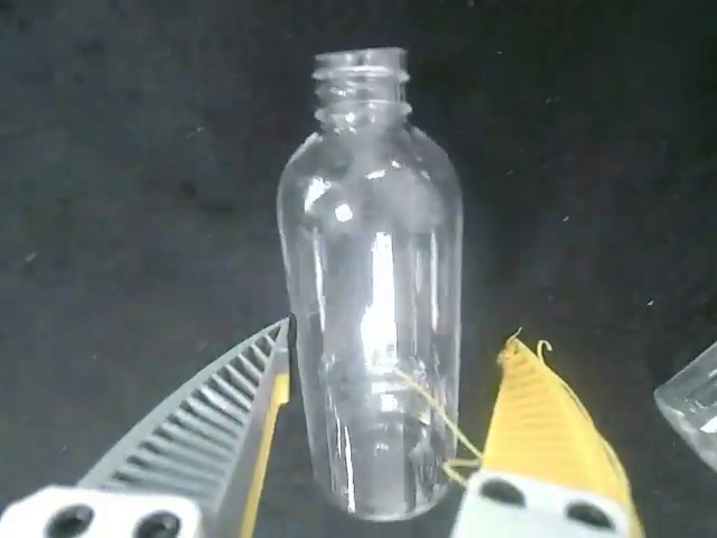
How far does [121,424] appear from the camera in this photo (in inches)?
6.64

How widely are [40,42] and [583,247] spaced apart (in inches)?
5.85

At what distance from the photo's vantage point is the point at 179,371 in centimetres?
15.9

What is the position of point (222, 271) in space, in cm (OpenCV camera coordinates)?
(-3.5, 0.3, 14.5)

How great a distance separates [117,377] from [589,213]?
147mm

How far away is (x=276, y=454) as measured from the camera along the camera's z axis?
0.170m

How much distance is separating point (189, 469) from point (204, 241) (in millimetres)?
72

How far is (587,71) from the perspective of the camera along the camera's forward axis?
0.398 ft

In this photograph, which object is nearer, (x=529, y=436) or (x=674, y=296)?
(x=529, y=436)

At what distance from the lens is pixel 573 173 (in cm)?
13.1

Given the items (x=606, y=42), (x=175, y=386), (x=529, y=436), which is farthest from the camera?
(x=175, y=386)

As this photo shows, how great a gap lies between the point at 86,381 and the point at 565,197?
0.501 ft

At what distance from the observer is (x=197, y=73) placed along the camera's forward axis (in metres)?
0.125

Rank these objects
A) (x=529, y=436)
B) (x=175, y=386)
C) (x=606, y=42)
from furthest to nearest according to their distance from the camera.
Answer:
(x=175, y=386)
(x=606, y=42)
(x=529, y=436)

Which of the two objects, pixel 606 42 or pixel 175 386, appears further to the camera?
pixel 175 386

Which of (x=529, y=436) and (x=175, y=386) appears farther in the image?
(x=175, y=386)

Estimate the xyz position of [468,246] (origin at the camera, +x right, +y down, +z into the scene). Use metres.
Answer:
(0.034, -0.004, 0.140)

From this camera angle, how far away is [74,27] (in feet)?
0.405

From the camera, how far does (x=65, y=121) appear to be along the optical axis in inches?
5.21

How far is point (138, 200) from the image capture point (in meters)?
0.139

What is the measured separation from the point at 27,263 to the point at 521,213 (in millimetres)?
140

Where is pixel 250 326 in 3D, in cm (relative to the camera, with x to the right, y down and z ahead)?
(-2.8, 1.9, 15.2)

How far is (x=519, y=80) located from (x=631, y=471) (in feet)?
0.434
